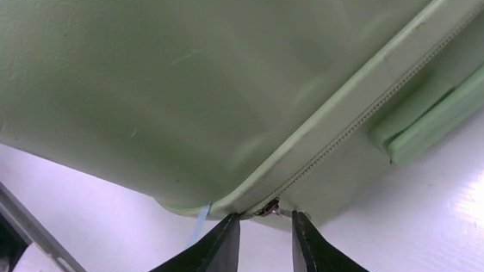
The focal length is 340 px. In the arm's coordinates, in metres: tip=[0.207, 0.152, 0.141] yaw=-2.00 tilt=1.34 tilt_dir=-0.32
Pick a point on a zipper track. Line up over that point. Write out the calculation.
Zipper track: at (257, 209)
Going straight down, the gripper lands at: (265, 219)
Offset right in the picture ≈ 0.000 m
Offset up in the picture ≈ 0.003 m
Picture right, in the arm's axes = (cos(yaw), sin(yaw)) = (cos(-2.00), sin(-2.00)) = (-0.416, -0.909)
Picture up, in the arm's axes = (-sin(yaw), cos(yaw)) = (0.909, -0.416)
Move = offset right × picture right + offset up × picture up = 0.000 × (-0.416, -0.909) + 0.003 × (0.909, -0.416) = (0.003, -0.001) m
Goal = tip + move = (0.207, 0.152) + (0.003, -0.001) = (0.210, 0.151) m
Length of the move = √(0.003² + (-0.001)²) = 0.003 m
Already lined up (within 0.02 m)? 0.003 < 0.02, so yes
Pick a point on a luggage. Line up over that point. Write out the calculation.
Luggage: at (239, 89)
Going straight down, the gripper lands at: (265, 219)
Offset right in the picture ≈ 0.020 m, ignoring height (the point only appears left of the landing spot because of the viewpoint)
Offset up in the picture ≈ 0.024 m
Picture right, in the arm's axes = (cos(yaw), sin(yaw)) = (cos(-2.00), sin(-2.00)) = (-0.416, -0.909)
Picture up, in the arm's axes = (-sin(yaw), cos(yaw)) = (0.909, -0.416)
Move = offset right × picture right + offset up × picture up = 0.020 × (-0.416, -0.909) + 0.024 × (0.909, -0.416) = (0.013, -0.028) m
Goal = tip + move = (0.207, 0.152) + (0.013, -0.028) = (0.220, 0.124) m
Length of the move = √(0.013² + (-0.028)²) = 0.031 m
Already lined up (within 0.02 m)? 0.031 ≥ 0.02, so no
